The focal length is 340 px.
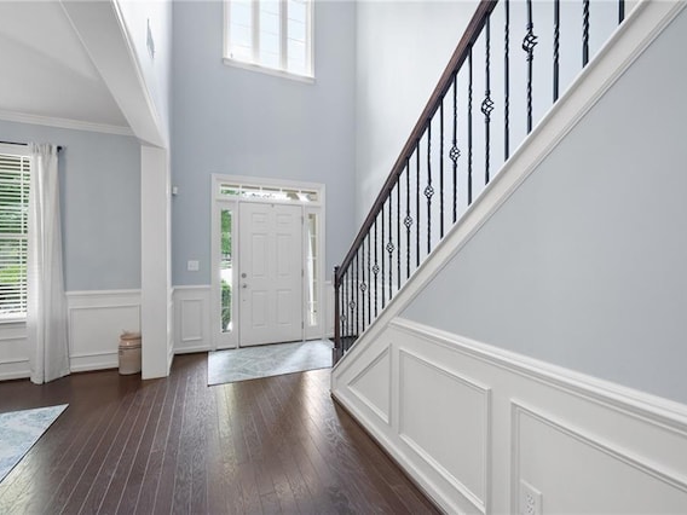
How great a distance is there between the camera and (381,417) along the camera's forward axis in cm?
222

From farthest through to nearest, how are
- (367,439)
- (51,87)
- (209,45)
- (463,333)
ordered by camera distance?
(209,45)
(51,87)
(367,439)
(463,333)

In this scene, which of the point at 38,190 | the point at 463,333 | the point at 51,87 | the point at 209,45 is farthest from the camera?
the point at 209,45

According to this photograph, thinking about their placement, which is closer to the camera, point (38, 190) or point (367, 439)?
point (367, 439)

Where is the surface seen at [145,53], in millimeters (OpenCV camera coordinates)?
(-1260, -1298, 2124)

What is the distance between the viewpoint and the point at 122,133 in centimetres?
361

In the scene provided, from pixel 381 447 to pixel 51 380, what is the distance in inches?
130

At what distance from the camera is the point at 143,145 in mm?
3178

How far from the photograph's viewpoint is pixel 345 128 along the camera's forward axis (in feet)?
17.0

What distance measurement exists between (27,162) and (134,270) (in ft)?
4.70

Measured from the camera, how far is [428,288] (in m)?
1.76

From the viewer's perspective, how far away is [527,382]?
3.99ft

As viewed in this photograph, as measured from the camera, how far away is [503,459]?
4.34 feet

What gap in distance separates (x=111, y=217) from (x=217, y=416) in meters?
2.47

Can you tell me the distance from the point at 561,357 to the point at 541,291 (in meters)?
0.22

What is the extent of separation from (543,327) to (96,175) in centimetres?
422

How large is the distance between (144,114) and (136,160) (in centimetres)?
146

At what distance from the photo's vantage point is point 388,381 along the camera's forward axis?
2.14m

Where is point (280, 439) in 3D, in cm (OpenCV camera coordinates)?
(-43, 124, 228)

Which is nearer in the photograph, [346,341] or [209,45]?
[346,341]

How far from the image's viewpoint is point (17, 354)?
10.8 feet

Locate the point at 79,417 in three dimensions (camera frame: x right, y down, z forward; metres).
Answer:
(-2.03, 1.23, 2.55)

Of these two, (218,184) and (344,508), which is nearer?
(344,508)
